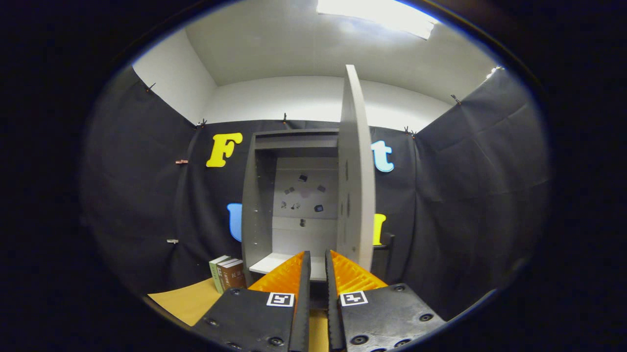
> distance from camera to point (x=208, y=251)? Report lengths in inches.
about 27.6 in
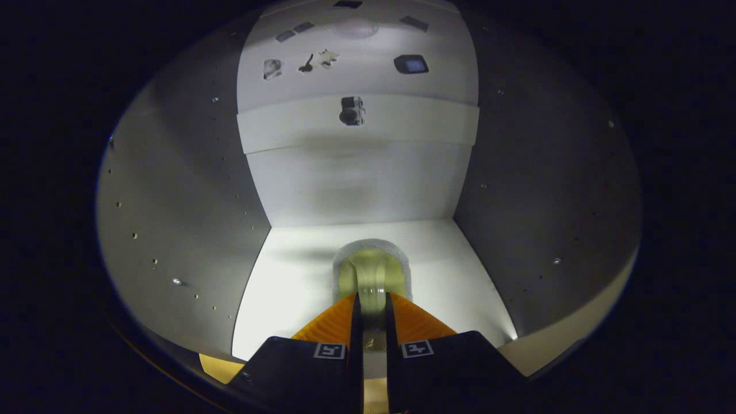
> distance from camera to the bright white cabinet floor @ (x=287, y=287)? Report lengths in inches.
about 9.1 in
